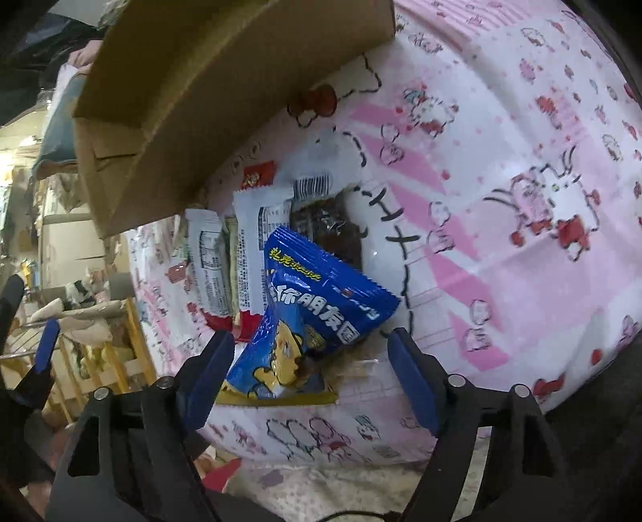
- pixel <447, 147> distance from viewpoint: 107 millimetres
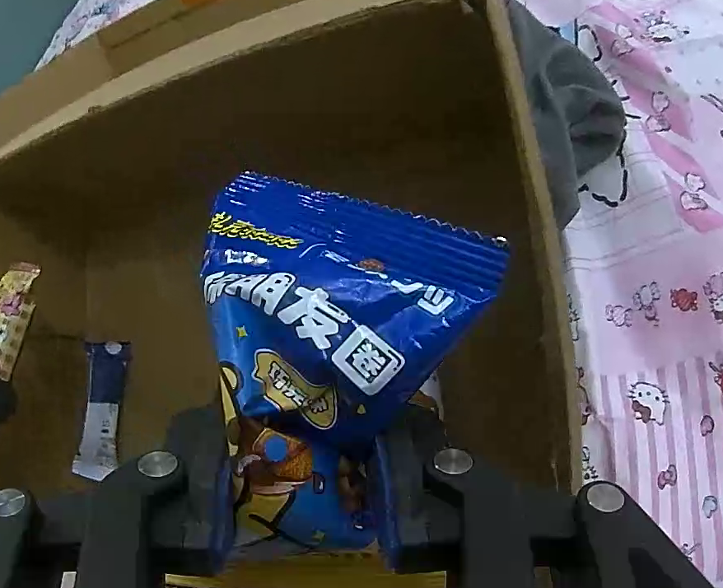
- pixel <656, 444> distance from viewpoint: 186 millimetres
